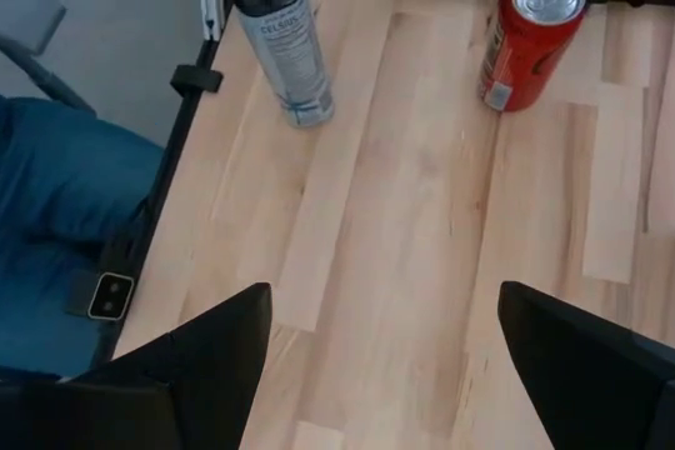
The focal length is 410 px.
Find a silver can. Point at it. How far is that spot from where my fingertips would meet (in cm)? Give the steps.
Where the fingertips would meet: at (391, 296), depth: about 10.9 cm
Silver can: at (281, 31), depth: about 31.2 cm
Ahead = object depth - fingertip depth = 31.2 - 10.9 = 20.3 cm
Right of the fingertips: about -6.5 cm
Down from the fingertips: about -16.9 cm
Distance = sqrt(ahead^2 + right^2 + down^2) = sqrt(20.3^2 + (-6.5)^2 + (-16.9)^2) = 27.2 cm
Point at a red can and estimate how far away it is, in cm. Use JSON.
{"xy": [534, 24], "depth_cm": 30.7}
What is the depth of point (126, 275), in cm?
40.1
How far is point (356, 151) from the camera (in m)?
0.429
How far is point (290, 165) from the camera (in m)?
0.434
